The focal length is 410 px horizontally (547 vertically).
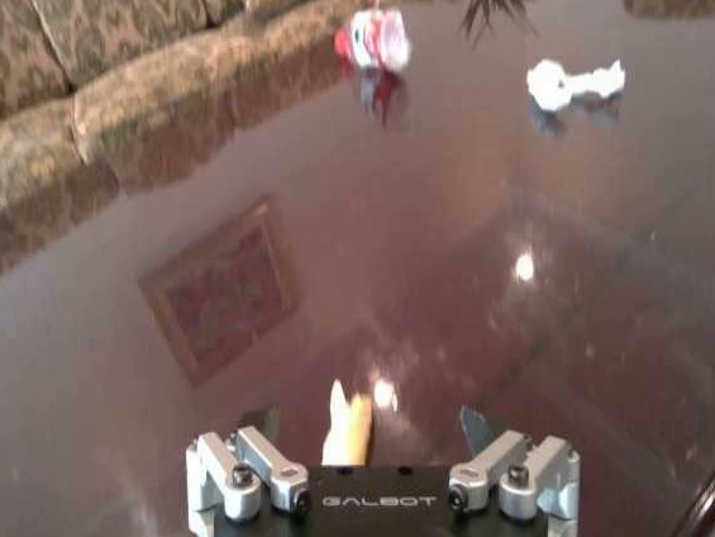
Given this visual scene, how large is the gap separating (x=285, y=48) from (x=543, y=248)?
3.532 ft

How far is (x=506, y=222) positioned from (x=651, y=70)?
28.1 centimetres

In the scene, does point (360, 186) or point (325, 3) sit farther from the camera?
point (325, 3)

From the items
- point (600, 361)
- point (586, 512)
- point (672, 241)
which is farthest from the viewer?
point (672, 241)

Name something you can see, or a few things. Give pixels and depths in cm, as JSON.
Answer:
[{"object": "bottle", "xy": [372, 38], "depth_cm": 65.2}, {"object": "small pale scrap", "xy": [347, 428], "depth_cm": 25.0}, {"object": "white wad", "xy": [573, 82], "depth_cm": 49.2}]

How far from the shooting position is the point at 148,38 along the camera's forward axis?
58.75 inches

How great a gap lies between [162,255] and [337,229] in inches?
8.02

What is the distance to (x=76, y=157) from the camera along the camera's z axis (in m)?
1.03

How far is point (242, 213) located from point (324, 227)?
0.382ft

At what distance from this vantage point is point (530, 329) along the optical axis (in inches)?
11.25

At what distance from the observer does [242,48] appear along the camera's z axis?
1197 millimetres

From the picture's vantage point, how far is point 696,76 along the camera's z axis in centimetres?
45.8

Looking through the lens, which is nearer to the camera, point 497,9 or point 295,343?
point 295,343

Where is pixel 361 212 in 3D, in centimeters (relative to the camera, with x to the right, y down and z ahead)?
(0.4, -4.3, 42.4)

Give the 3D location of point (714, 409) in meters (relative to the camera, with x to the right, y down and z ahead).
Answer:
(0.196, 0.058, 0.229)

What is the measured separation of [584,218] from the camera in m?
0.35

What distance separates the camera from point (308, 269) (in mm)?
382

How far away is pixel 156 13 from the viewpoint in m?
1.50
